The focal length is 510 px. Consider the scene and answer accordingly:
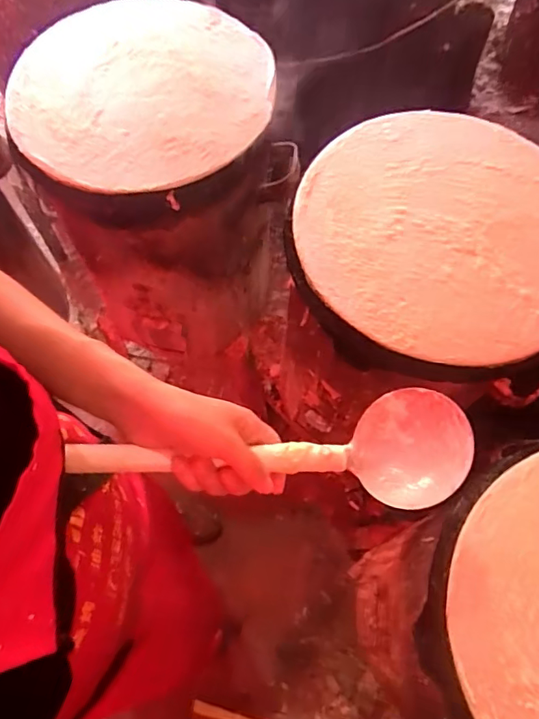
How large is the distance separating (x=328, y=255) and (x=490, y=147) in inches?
10.92

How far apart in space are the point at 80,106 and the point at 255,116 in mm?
244

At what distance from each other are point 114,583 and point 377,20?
1.38 meters

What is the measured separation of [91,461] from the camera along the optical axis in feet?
1.16

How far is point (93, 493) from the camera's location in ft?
1.35

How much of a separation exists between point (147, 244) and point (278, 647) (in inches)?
37.65

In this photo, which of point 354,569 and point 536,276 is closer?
point 536,276

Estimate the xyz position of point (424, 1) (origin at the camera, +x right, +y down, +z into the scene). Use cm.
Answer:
(36.2, -82.9, 128.7)

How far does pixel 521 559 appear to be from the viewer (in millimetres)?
506

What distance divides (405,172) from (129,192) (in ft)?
1.18

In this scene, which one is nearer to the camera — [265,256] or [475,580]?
[475,580]

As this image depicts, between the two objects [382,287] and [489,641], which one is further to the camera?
[382,287]

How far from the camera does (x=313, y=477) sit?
1371mm

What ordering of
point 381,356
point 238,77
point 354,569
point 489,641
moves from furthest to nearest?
point 354,569 → point 238,77 → point 381,356 → point 489,641

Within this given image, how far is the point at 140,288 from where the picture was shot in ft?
2.88

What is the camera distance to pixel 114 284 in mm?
876

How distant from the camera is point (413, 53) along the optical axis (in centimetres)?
138.8

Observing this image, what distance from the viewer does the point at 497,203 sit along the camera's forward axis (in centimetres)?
67.4

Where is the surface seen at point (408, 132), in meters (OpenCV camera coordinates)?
(0.187, -0.303, 0.725)

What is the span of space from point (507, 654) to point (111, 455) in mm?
411

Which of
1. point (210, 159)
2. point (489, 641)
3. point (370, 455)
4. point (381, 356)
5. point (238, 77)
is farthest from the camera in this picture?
point (238, 77)

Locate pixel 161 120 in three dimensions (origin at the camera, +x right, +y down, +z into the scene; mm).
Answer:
(-147, -321, 724)

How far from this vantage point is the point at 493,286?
627 millimetres
